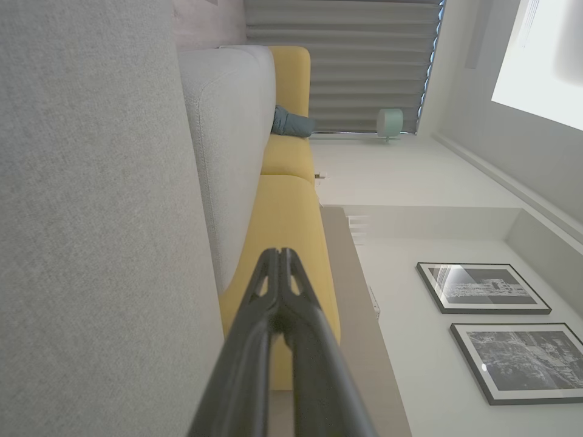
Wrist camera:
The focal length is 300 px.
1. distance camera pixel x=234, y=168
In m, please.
0.729
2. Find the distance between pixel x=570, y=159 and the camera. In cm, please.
203.8
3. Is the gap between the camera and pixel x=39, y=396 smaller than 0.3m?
Yes
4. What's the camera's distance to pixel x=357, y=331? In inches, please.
46.1
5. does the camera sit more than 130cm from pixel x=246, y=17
Yes
